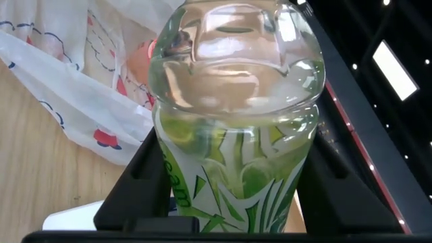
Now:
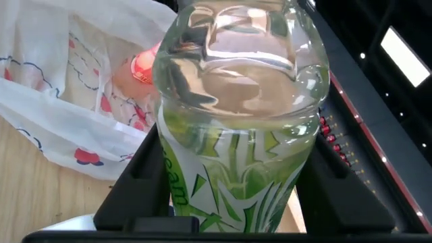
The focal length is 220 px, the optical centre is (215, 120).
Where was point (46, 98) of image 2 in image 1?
[71, 72]
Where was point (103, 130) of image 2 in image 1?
[125, 112]
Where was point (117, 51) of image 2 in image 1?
[132, 35]
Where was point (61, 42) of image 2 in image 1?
[79, 18]
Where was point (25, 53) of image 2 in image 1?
[47, 24]
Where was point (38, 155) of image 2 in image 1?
[58, 131]
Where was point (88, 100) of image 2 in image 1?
[105, 81]
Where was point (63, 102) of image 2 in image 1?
[87, 78]
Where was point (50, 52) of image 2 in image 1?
[69, 26]
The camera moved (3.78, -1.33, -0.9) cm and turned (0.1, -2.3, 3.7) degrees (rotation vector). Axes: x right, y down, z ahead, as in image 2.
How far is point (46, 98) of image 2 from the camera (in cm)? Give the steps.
Same point in image 1: (71, 72)
Lens distortion: small
Corrected for the turn = (71, 72) rotated by (-0.1, 2.3, -3.7) degrees = (81, 82)
Shift in x = 81 - 46 = 35 px
Pixels from centre = 81 - 215 = -134 px
Depth = (focal length * move right - pixels from centre * move ahead) / shift = (220 * 3.78 - (-134) * (-0.9)) / 35 = (831.6 - 120.6) / 35 = 711 / 35 = 20.3 cm
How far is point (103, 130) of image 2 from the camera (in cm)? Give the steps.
Same point in image 1: (125, 112)
Lens distortion: small
Corrected for the turn = (125, 112) rotated by (-0.1, 2.3, -3.7) degrees = (135, 118)
Shift in x = 135 - 103 = 32 px
Pixels from centre = 135 - 215 = -80 px
Depth = (focal length * move right - pixels from centre * move ahead) / shift = (220 * 3.78 - (-80) * (-0.9)) / 32 = (831.6 - 72) / 32 = 759.6 / 32 = 23.7 cm
